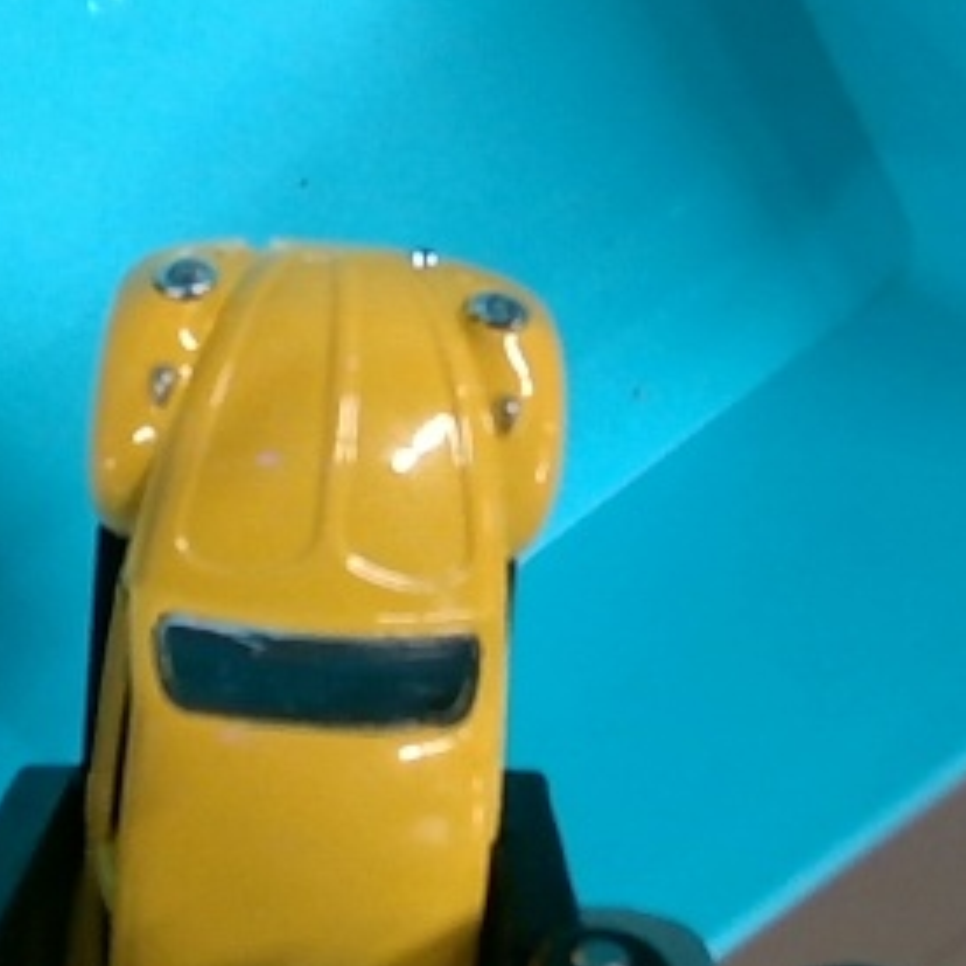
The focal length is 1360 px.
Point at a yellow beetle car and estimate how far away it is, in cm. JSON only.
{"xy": [323, 418], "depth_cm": 12.6}
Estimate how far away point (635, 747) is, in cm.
26.5
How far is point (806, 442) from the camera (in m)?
0.298
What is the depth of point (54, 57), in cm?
23.9
